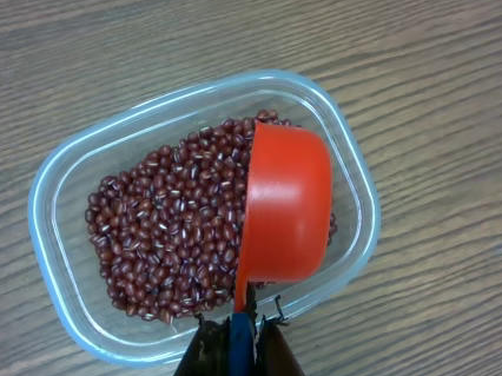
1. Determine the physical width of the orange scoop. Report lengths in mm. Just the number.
27
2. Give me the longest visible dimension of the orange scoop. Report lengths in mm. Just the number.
53
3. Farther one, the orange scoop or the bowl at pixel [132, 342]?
bowl
